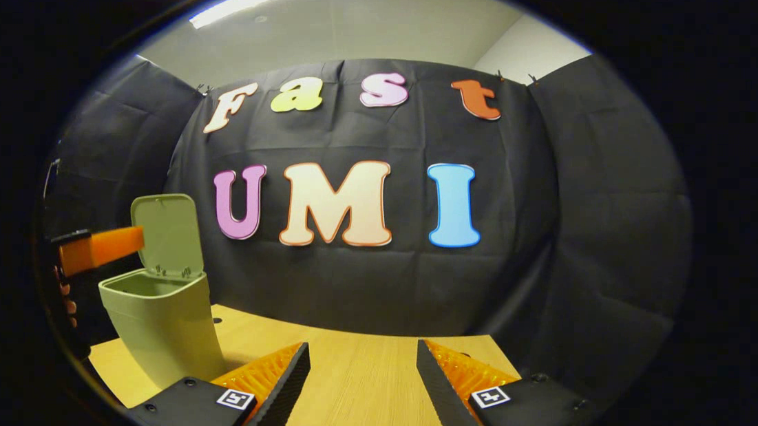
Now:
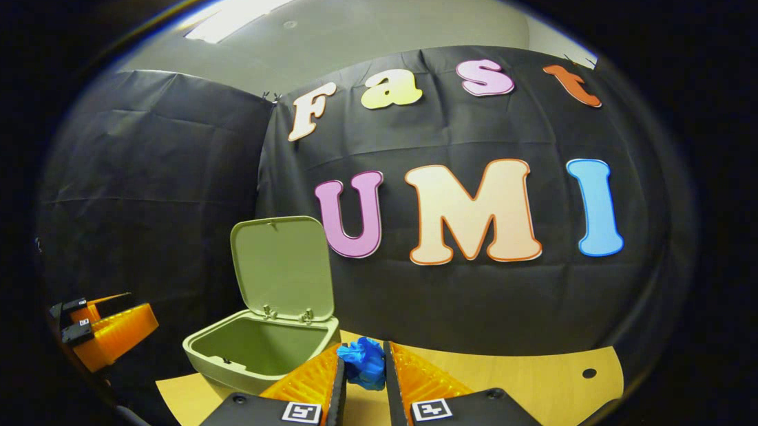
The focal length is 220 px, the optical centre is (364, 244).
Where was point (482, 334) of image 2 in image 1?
[343, 309]
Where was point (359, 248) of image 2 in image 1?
[241, 230]
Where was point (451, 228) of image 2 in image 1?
[314, 216]
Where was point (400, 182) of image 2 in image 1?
[280, 175]
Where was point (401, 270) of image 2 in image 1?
[275, 251]
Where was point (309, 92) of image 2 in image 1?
[234, 90]
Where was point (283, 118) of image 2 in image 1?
[205, 110]
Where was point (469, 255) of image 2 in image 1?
[327, 238]
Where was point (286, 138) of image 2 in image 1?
[201, 130]
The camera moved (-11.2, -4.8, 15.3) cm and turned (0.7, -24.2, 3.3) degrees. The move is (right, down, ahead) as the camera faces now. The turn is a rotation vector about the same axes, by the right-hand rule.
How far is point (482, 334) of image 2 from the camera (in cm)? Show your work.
Match in image 1: (343, 309)
Lens distortion: too large to triangulate
Depth ≈ 55.8 cm
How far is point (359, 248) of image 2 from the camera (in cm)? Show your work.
Match in image 1: (241, 230)
Lens distortion: too large to triangulate
Depth ≈ 73.5 cm
